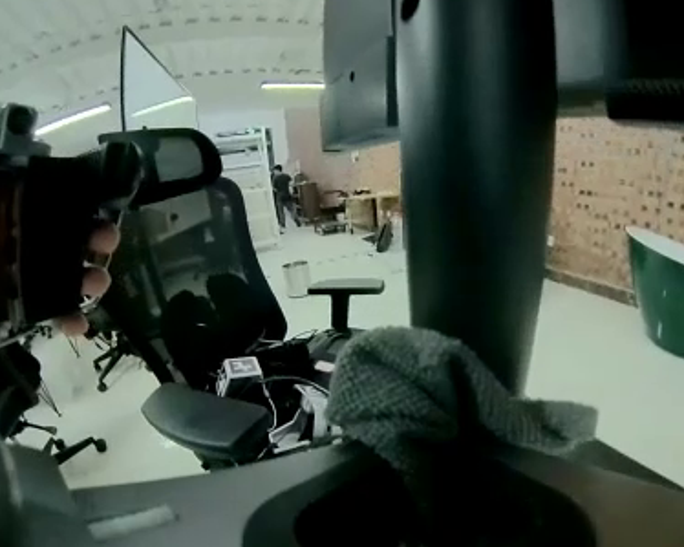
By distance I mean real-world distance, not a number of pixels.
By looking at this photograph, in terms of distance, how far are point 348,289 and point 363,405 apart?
28.50 inches

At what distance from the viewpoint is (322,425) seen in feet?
1.436

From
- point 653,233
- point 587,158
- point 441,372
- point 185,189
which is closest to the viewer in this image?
point 441,372

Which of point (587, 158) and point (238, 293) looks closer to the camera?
point (238, 293)

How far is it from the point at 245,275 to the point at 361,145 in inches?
22.08

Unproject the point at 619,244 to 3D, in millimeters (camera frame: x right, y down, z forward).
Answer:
(2174, -293, 1495)

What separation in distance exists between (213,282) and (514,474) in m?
0.801

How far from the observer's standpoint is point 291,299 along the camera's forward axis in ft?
8.718

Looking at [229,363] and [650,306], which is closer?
[229,363]

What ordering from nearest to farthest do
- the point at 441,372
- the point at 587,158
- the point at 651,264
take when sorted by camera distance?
1. the point at 441,372
2. the point at 651,264
3. the point at 587,158

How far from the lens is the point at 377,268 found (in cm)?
321.2

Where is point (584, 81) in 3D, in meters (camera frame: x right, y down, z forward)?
(0.114, -0.105, 0.091)

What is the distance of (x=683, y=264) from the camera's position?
740mm

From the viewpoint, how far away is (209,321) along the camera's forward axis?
0.719 metres

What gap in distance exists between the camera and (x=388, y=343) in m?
0.093

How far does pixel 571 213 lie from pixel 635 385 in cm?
161.4

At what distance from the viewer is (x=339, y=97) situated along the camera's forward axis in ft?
1.212

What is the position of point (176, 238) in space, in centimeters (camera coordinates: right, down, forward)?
(-42.9, -9.1, 71.1)

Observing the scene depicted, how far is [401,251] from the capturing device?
12.081 feet

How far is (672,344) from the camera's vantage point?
0.851 metres

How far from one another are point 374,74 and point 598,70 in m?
0.243

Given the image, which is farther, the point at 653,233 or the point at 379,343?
the point at 653,233

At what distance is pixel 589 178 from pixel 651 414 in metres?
1.889
